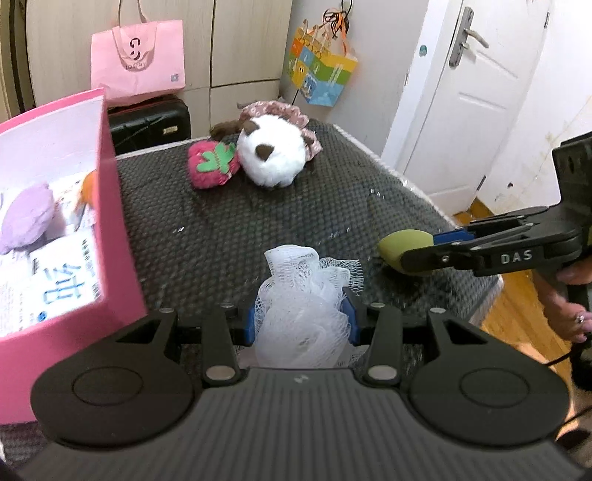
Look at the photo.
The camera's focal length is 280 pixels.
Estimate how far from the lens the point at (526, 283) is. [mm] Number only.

1177

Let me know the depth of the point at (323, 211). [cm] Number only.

29.9

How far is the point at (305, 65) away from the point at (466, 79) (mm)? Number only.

565

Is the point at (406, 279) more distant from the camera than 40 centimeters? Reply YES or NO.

NO

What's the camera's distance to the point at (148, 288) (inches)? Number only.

7.8

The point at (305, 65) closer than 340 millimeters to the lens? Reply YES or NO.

NO

